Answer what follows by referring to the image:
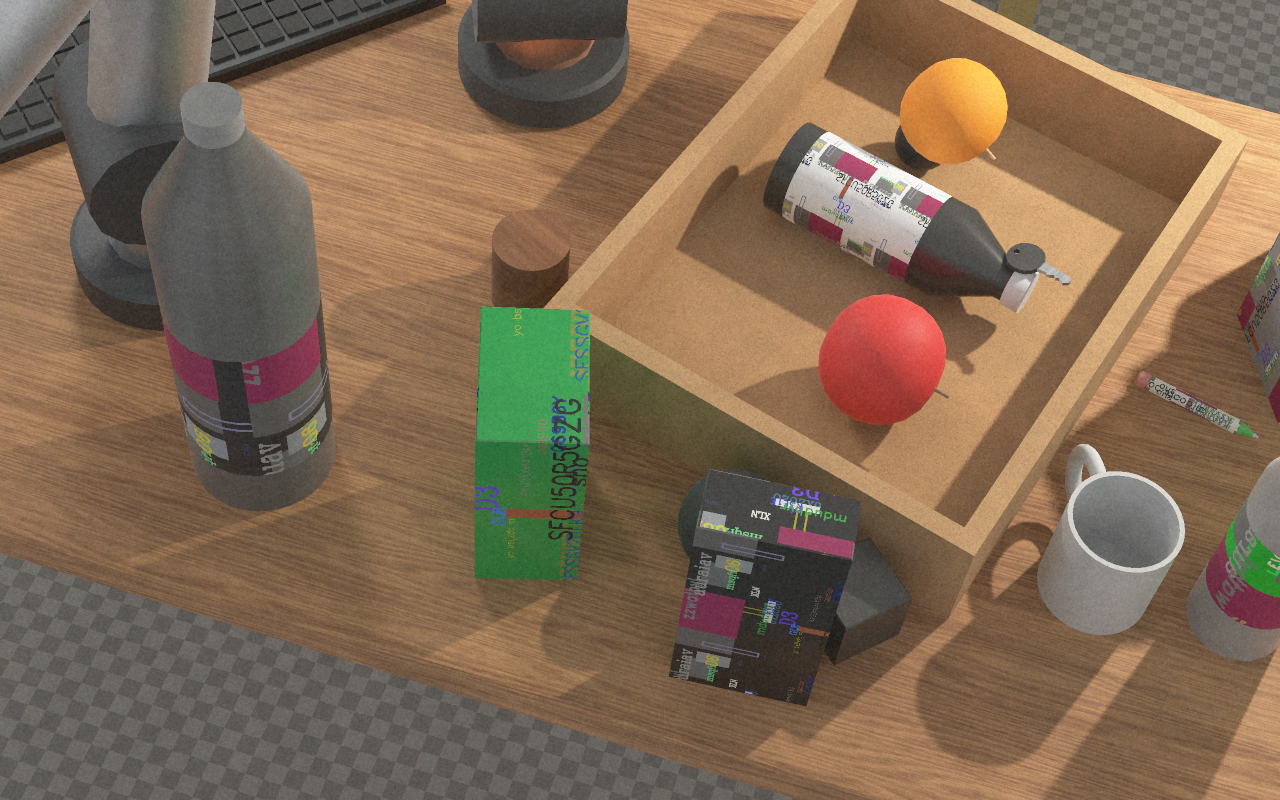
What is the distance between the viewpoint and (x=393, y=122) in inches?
54.96

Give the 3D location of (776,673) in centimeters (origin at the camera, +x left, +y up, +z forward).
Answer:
(-7.8, -15.6, 113.5)

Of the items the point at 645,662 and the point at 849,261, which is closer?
the point at 645,662

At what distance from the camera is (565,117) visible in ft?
4.57

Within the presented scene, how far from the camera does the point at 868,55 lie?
1.46 m

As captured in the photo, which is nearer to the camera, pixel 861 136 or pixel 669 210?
pixel 669 210

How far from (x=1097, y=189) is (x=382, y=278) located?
1.654 feet

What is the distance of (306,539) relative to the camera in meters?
1.20

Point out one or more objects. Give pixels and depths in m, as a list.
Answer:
- cube [867, 605]: 1.149 m
- box [531, 442]: 1.073 m

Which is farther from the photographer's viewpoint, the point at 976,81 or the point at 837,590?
the point at 976,81

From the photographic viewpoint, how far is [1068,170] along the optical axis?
55.57 inches

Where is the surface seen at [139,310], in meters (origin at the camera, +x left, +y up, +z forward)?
(0.316, 0.057, 1.259)

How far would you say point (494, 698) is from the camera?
1.17 metres

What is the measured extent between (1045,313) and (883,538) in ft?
0.80

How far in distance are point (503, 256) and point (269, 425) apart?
0.675 ft

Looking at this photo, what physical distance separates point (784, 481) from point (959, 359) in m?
0.18

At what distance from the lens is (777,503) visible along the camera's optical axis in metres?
1.04

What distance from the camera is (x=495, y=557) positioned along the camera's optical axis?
1.17m
